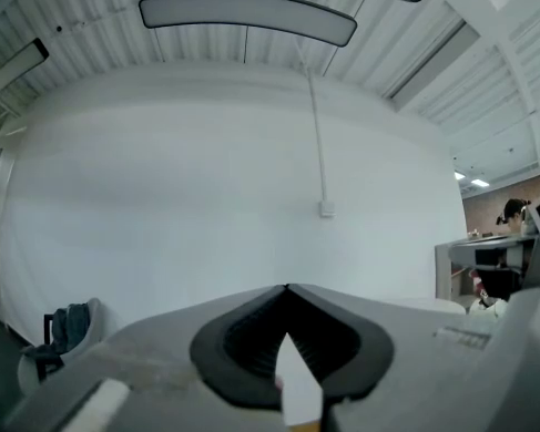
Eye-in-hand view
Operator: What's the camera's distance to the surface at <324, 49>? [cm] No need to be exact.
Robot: It's about 86 centimeters away.
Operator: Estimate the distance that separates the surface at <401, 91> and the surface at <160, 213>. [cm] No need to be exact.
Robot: Close to 220 centimeters.
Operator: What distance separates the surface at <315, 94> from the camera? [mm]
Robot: I'd estimate 1065 millimeters.
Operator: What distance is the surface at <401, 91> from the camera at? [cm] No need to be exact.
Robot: The camera is 107 centimeters from the surface at <401, 91>.
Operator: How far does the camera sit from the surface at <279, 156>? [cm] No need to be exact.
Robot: 94 centimeters or so.
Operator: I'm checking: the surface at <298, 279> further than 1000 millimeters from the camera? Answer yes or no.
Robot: No.
